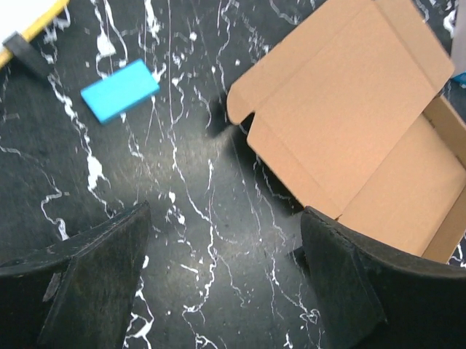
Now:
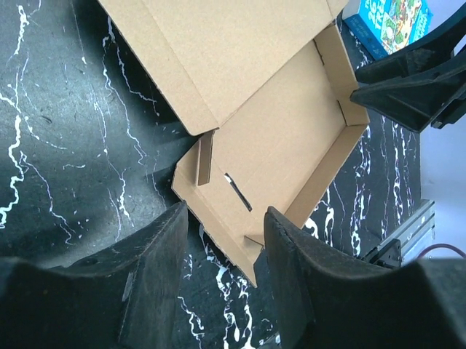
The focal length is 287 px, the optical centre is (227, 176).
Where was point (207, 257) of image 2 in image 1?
hidden
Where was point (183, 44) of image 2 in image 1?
[309, 161]
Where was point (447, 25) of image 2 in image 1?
out of view
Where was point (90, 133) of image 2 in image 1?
[251, 230]
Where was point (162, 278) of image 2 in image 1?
on the gripper
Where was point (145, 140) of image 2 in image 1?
[285, 227]
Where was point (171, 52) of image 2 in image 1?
[302, 169]
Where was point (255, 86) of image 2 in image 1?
[368, 175]
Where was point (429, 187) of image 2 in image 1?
out of view
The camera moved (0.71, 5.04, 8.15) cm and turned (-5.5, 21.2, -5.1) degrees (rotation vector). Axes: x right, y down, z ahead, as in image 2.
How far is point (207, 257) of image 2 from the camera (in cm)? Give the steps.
Same point in image 1: hidden, so can't triangulate
Depth ≈ 25.4 cm
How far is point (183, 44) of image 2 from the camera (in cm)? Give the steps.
Same point in image 1: (309, 161)
Lens distortion: small
With the camera's turn undone = (309, 161) rotated by (5.5, -21.2, 5.1) degrees = (203, 136)
Shift in y = 136 − 44 = 92 px
Pixels from centre = 136 − 176 = -40 px
Depth = (focal length × move down − pixels from centre × move ahead) ÷ shift = (287 × 5.04 − (-40) × 8.15) ÷ 92 = (1446.48 − (-326)) ÷ 92 = 1772.48 ÷ 92 = 19.3 cm
